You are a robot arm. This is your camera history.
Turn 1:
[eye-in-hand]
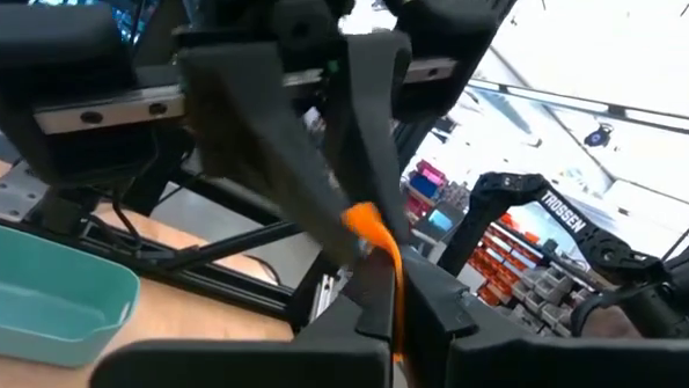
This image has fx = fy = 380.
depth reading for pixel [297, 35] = 5.6 in.
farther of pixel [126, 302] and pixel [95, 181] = Pixel [126, 302].
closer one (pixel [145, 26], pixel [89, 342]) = Pixel [89, 342].
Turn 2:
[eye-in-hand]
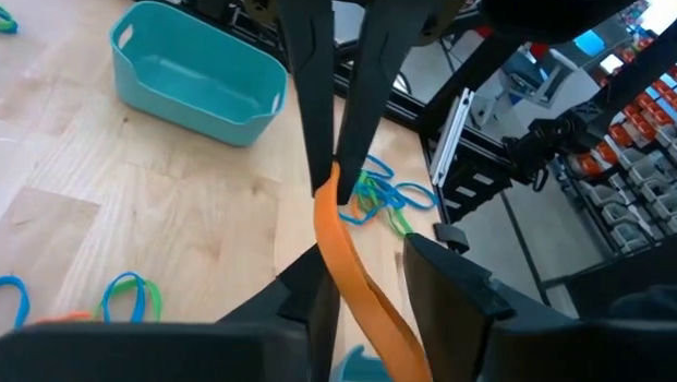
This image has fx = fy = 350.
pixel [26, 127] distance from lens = 10.6 in.
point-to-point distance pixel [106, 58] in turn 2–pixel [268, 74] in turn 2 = 6.3 in.
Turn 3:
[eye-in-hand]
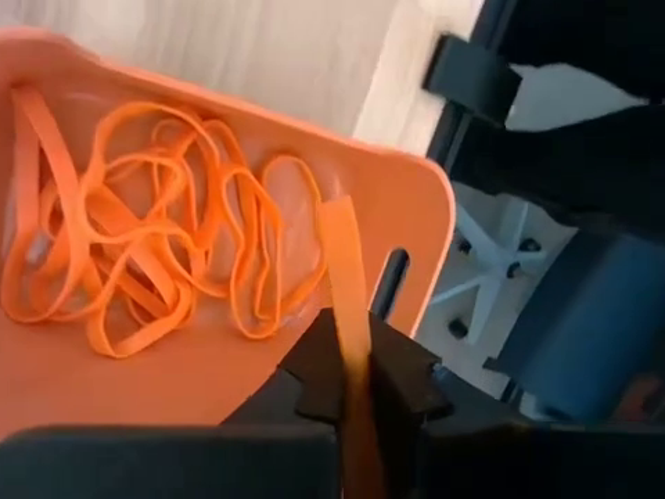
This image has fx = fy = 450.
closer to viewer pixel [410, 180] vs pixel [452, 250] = Pixel [410, 180].
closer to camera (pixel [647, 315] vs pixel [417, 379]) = Pixel [417, 379].
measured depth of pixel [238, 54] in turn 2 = 15.1 in.
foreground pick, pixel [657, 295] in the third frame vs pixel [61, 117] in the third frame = Pixel [61, 117] in the third frame.
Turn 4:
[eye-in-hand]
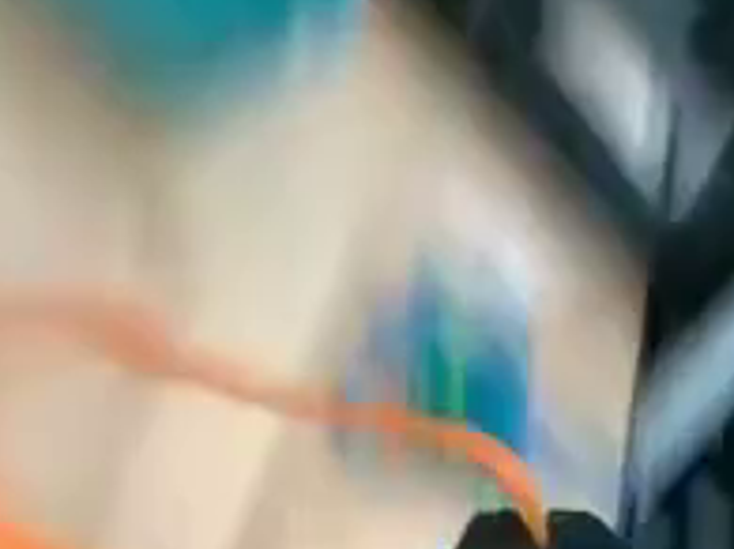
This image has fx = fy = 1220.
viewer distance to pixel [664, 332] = 25.7 in.
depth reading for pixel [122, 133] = 16.2 in.
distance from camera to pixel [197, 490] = 14.8 in.
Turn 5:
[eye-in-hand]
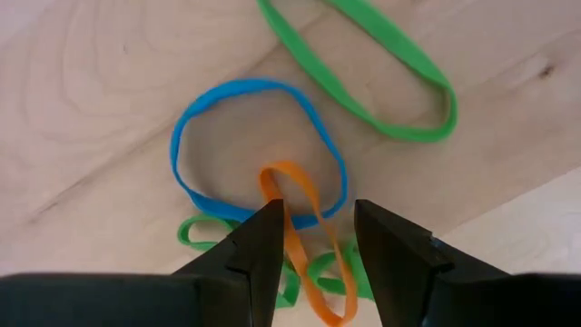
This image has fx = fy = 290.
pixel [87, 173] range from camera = 4.3 in.
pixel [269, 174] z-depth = 4.3 in.
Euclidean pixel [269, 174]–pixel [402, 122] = 2.0 in.
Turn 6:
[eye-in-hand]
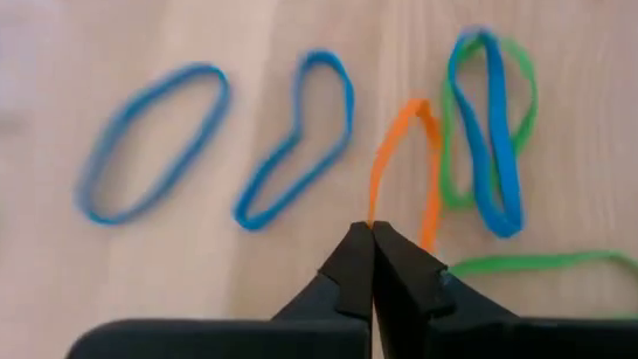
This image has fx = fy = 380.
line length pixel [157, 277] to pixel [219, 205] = 1.4 in.
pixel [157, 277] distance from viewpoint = 5.7 in.
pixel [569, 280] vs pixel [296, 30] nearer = Pixel [569, 280].
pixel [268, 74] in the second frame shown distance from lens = 15.5 in.
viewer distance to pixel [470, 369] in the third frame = 68.9 in.
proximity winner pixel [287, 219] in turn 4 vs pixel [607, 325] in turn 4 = Pixel [287, 219] in turn 4.
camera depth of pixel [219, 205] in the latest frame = 5.9 in.
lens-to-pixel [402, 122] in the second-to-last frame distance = 4.0 in.
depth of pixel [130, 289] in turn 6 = 5.7 in.
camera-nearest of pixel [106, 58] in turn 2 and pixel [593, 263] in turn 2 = Pixel [106, 58] in turn 2.
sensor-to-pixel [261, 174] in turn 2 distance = 14.4 in.
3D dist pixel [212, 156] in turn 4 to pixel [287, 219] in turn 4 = 1.5 in.
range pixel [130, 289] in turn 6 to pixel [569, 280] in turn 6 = 6.4 in.
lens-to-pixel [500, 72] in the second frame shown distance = 113.6 in.
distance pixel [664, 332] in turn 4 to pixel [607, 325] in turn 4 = 2.2 in.
